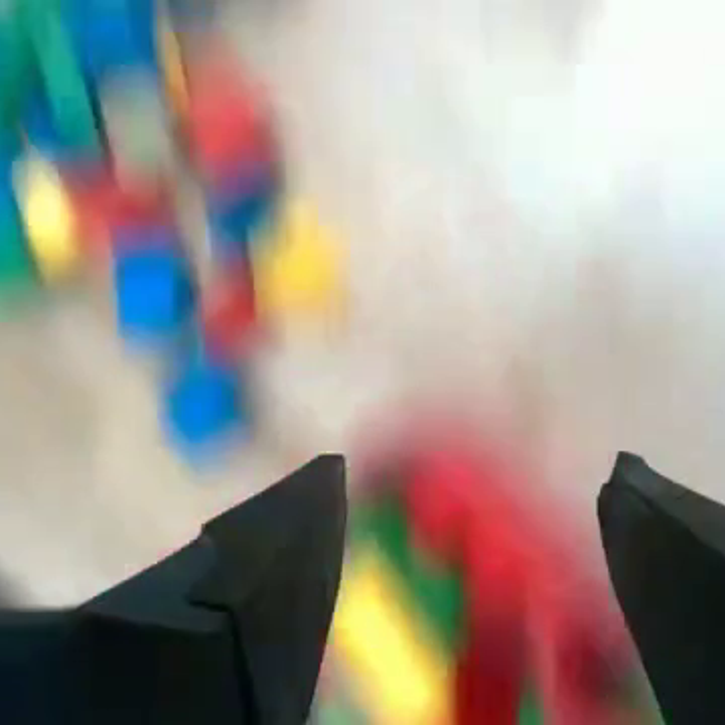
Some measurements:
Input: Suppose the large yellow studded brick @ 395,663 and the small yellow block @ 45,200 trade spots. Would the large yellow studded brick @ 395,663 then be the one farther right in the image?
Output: no
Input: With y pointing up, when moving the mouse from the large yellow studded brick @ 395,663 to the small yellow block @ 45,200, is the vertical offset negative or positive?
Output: positive
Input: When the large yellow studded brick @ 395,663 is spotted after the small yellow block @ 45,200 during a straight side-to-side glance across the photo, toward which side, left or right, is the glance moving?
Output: right
